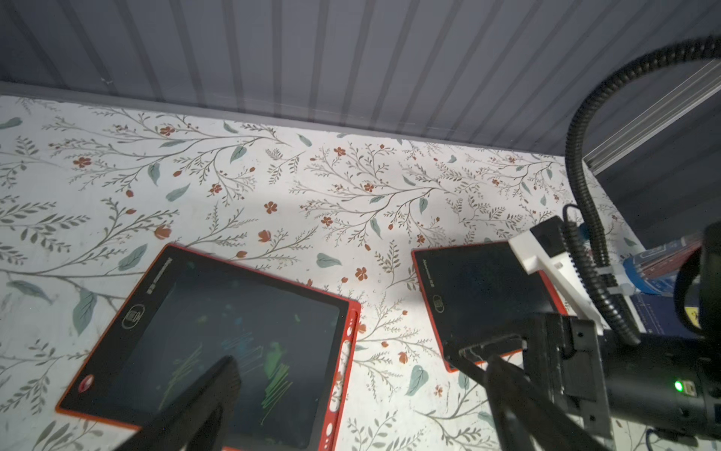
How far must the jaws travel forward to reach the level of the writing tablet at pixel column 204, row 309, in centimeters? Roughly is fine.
That'd be 13 cm.
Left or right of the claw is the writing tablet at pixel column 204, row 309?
My answer: left.
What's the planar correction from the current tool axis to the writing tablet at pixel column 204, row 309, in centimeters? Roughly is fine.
Move the gripper 16 cm to the left and 9 cm down.
